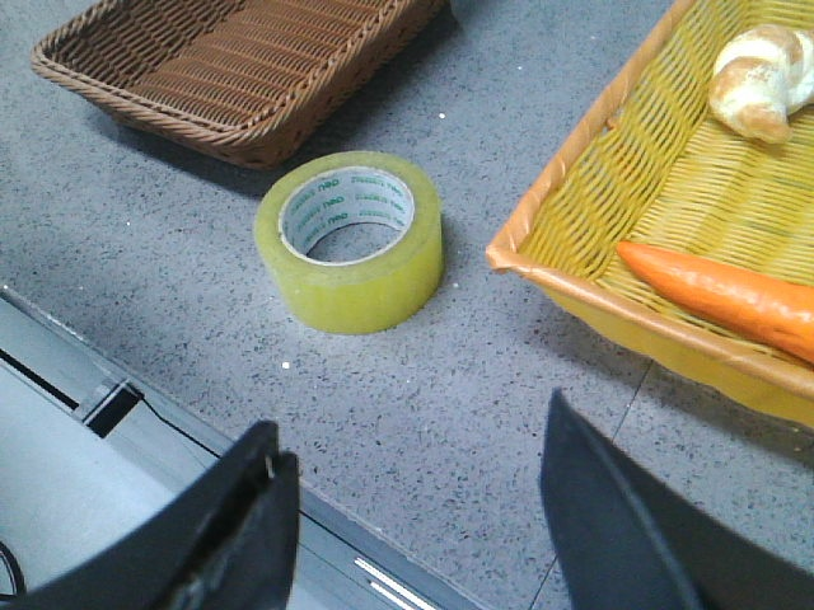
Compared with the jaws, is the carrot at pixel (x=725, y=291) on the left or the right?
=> Right for the carrot at pixel (x=725, y=291).
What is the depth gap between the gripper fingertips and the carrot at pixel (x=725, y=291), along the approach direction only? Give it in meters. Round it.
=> The carrot at pixel (x=725, y=291) is 0.19 m ahead.
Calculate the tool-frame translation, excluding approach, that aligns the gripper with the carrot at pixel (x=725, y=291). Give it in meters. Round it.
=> To center the carrot at pixel (x=725, y=291) on the tool axis, the gripper moves 0.15 m to the right and 0.04 m down.
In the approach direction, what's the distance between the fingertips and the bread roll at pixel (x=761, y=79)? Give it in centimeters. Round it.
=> 32 cm in the pointing direction.
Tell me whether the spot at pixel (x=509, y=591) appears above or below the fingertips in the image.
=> In the image, the spot at pixel (x=509, y=591) is below the fingertips.
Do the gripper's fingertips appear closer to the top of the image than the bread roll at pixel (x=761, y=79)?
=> No.
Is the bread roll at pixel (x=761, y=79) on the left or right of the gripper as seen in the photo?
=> Looks like right.
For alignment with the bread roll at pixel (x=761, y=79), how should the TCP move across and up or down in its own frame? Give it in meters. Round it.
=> You'd move 0.22 m to the right and 0.06 m up.
